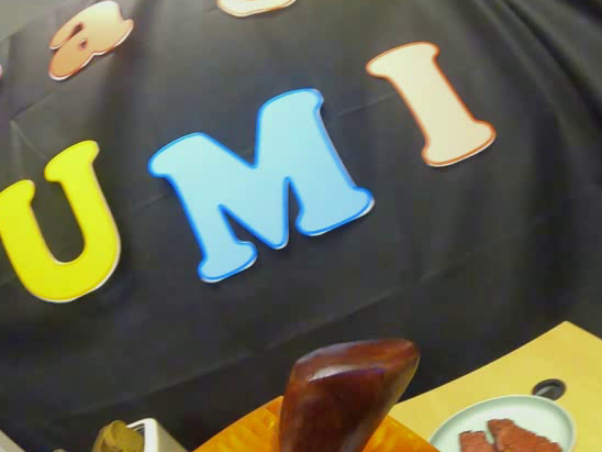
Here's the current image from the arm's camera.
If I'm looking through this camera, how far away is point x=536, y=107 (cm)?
Roughly 62.1 cm.
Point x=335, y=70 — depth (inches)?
It's roughly 25.6 in from the lens.
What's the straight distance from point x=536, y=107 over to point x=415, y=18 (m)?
Close to 0.353 m.
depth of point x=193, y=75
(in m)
Roughly 0.643 m from the viewpoint.
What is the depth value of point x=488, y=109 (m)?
Close to 0.633 m.
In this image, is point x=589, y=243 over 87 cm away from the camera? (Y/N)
N
